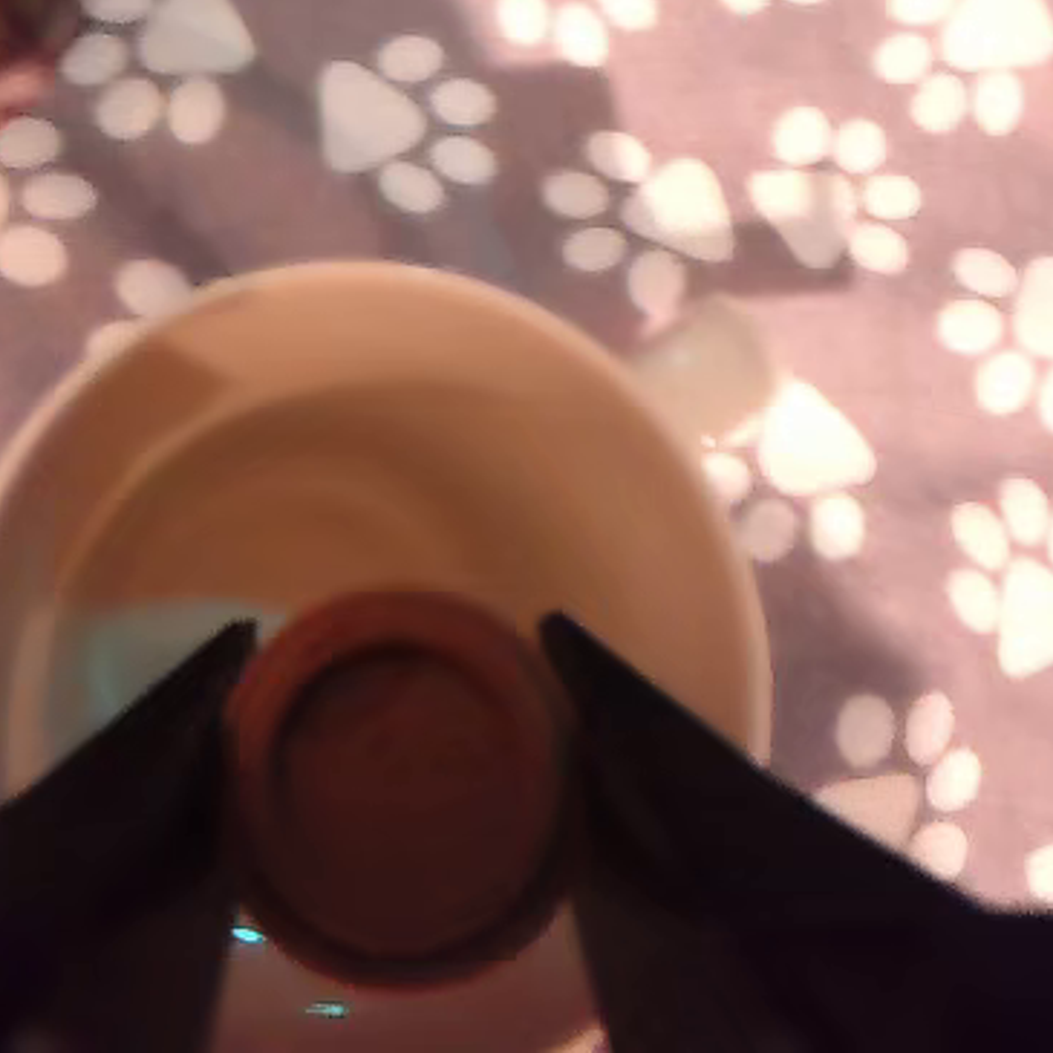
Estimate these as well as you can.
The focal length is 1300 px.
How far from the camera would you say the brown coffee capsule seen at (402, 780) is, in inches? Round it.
roughly 4 in

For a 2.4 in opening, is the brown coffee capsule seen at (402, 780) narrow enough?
yes

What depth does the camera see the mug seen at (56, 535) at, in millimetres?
roughly 154 mm

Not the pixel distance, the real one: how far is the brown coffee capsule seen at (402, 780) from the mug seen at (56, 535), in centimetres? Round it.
roughly 7 cm

